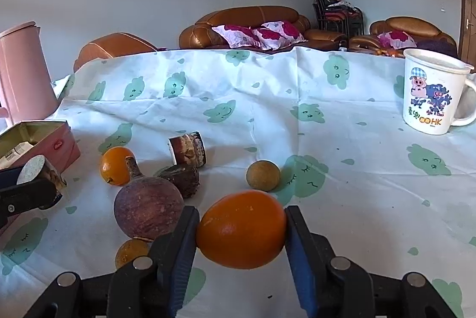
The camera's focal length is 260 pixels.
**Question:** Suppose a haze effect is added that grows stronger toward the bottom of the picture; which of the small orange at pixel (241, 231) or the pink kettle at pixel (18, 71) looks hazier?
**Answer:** the small orange

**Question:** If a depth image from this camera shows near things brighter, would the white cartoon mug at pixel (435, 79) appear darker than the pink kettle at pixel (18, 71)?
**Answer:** no

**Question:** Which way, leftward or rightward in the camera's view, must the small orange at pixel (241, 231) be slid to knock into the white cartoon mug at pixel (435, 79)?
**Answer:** rightward

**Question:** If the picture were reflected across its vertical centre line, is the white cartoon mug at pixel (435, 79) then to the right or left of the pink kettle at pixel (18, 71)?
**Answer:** left

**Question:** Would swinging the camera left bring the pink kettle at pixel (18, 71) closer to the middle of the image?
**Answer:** yes

